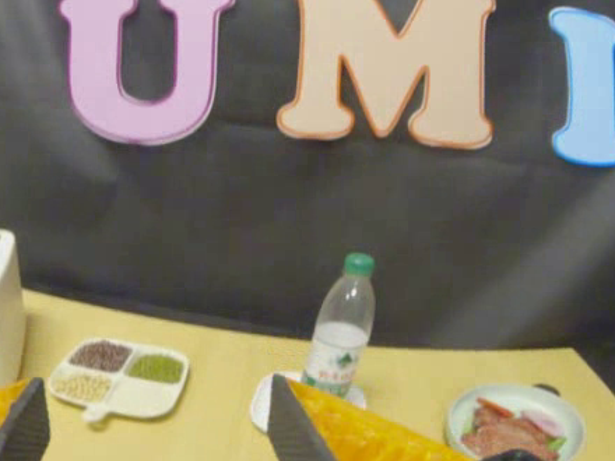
Between the bottle near 338,330 and the surface at 157,112, how far is it? Measure in centimeters. Number only.
46.7

If you measured from the camera, would the bottle near 338,330 or the surface at 334,10 be closer?
bottle near 338,330

how far is it the surface at 334,10 to the surface at 362,39
Measure in centimeters. Number only.
6.6

Tell me which of the surface at 157,112 and the surface at 499,429 sits nearer to the lens.
surface at 499,429

